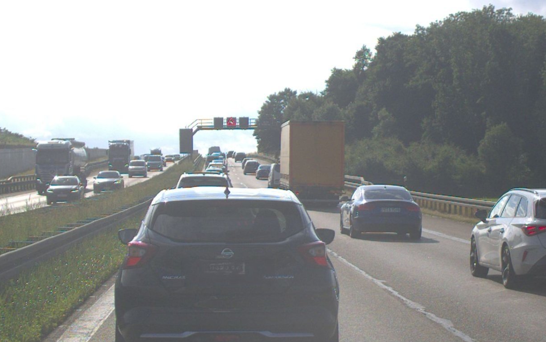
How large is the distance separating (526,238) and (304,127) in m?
48.7

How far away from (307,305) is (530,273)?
35.3 ft

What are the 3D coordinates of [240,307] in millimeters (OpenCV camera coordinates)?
(-243, 1006, 11424)

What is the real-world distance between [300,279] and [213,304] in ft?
2.34

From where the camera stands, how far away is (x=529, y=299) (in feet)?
66.9

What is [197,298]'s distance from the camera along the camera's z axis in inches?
457

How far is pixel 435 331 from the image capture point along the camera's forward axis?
15830mm

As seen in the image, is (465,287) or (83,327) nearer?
(83,327)

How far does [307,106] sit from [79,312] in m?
53.8

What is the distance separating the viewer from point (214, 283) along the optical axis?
11.4 m

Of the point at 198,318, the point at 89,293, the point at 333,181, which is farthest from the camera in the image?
the point at 333,181

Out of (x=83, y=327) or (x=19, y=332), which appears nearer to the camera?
(x=19, y=332)

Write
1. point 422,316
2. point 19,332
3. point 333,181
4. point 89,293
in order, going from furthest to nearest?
1. point 333,181
2. point 89,293
3. point 422,316
4. point 19,332

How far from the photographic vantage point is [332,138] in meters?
70.8

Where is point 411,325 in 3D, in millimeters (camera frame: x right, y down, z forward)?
(1480, 1638, 16442)

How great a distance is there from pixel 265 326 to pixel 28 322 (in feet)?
11.3

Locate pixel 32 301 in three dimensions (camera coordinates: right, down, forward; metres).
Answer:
(-2.42, 1.30, 15.45)

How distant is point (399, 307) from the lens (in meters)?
18.7

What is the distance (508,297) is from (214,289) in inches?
387

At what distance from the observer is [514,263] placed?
73.8 feet

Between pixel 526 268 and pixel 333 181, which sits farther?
pixel 333 181

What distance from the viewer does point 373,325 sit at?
1634 centimetres

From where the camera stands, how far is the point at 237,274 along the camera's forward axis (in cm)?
1146
